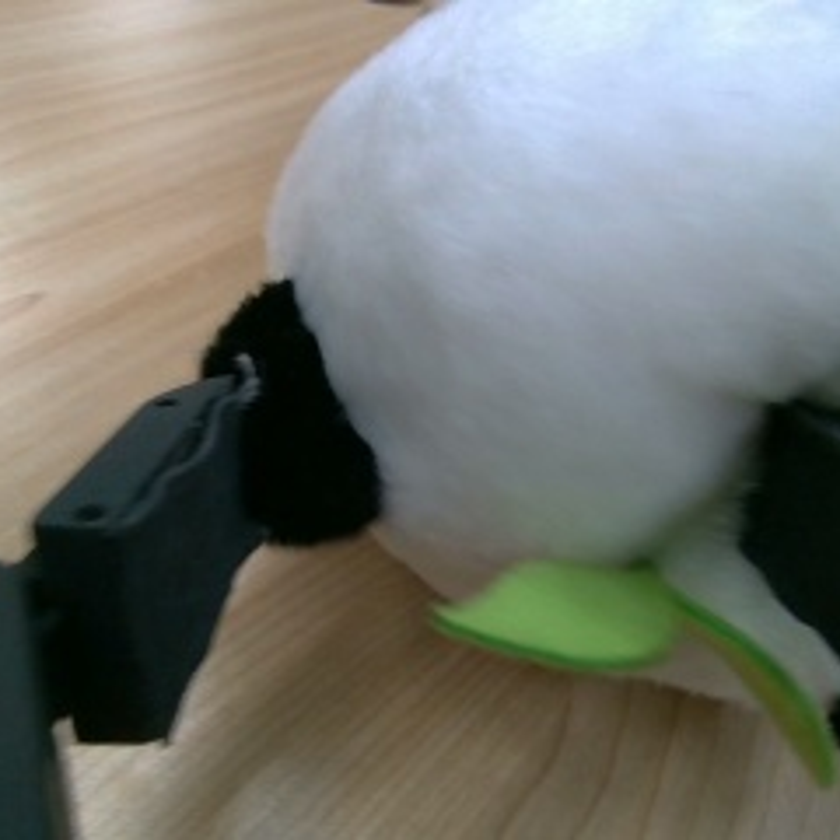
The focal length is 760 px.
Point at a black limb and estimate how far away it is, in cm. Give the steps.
Location: (292, 435)
Edge pixels: (232, 317), (334, 536)
Apparent span = sqrt((334 - 232)^2 + (536 - 317)^2) = 242 px
Real span: about 3.2 cm
Depth = focal length * real span / apparent span = 760 * 3.2 / 242 = 10.0 cm
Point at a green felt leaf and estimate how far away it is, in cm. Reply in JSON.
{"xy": [572, 614], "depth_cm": 9.2}
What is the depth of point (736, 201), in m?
0.09
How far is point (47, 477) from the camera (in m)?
0.15
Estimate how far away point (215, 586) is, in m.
0.08
